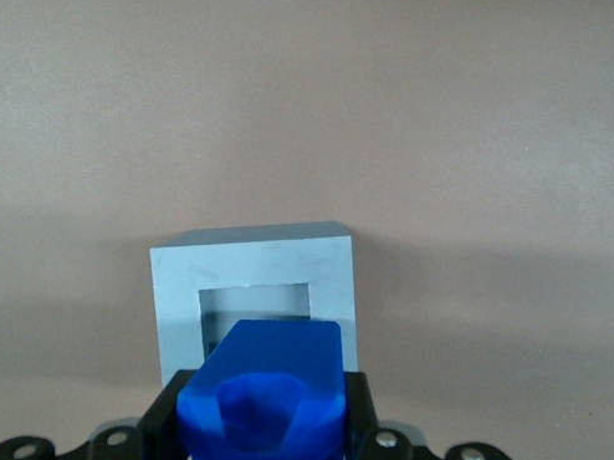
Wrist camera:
Query: How far is the spot at pixel 100,189 from me, looking through this camera?
(A) 285 mm (B) 591 mm
Result: (A) 285 mm
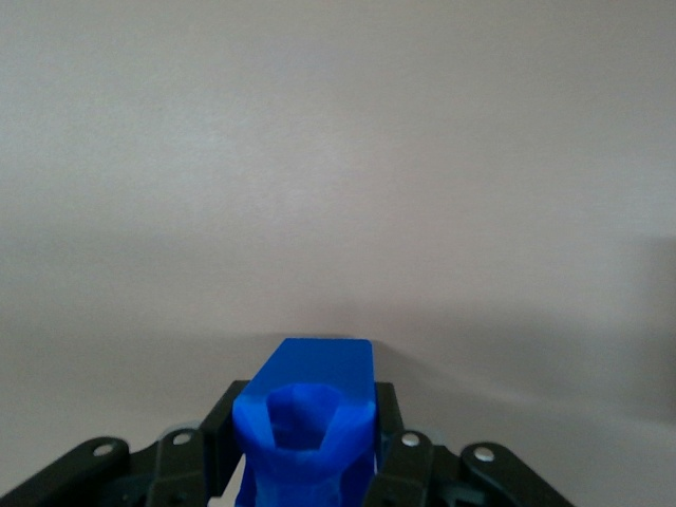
Query: How far is the spot at pixel 346,466 from me, looking through this camera?
(A) 183 mm (B) 128 mm
Result: (B) 128 mm
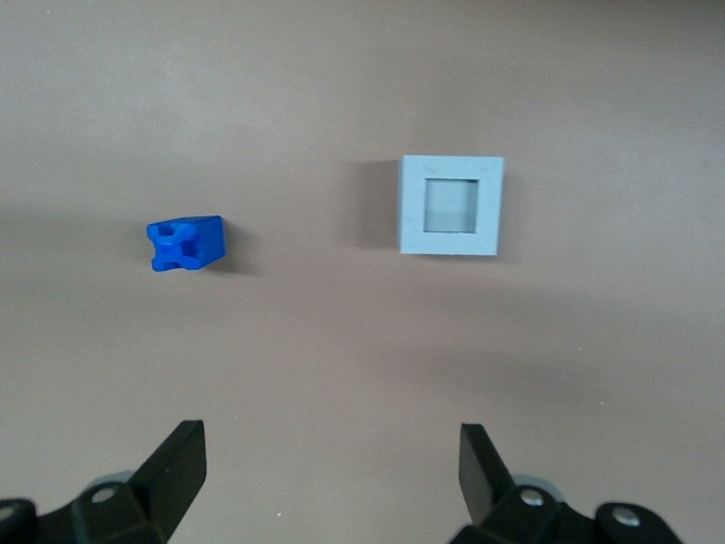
Query: How far is the spot at pixel 68,391 from me, looking through this camera?
(A) 515 mm (B) 326 mm
Result: (A) 515 mm
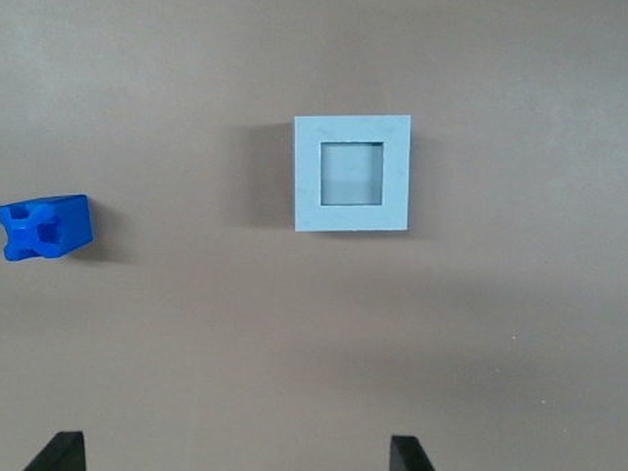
Query: How far is the spot at pixel 84,42 from me, looking through this camera?
(A) 1785 mm (B) 901 mm (C) 455 mm
Result: (C) 455 mm
